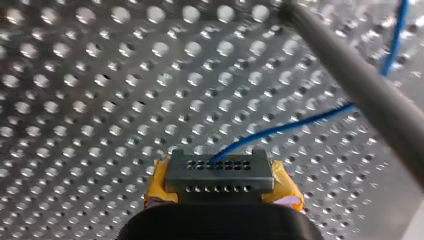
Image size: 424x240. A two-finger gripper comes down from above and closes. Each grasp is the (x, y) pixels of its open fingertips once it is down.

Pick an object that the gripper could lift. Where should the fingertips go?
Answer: [[225, 163], [256, 89]]

